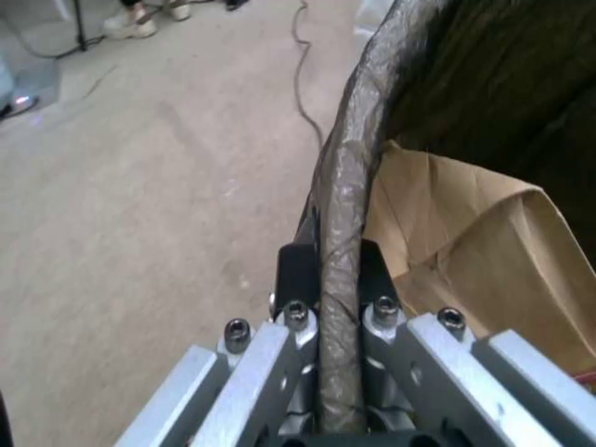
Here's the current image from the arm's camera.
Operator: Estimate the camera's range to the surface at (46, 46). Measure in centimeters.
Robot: It's about 144.2 cm away.
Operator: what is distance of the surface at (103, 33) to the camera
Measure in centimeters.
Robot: Roughly 148.3 cm from the viewpoint.
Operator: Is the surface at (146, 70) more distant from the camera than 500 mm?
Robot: yes
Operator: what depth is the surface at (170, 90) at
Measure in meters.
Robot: Roughly 1.141 m.
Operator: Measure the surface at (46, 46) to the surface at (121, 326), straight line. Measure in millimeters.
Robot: I'd say 1422 mm.
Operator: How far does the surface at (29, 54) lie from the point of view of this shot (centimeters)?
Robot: Its depth is about 137.6 cm.
